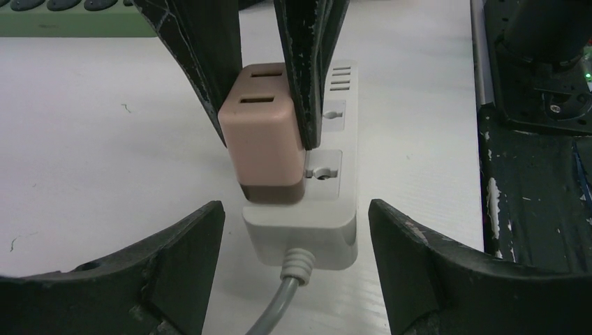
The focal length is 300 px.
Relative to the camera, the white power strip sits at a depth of 5in.
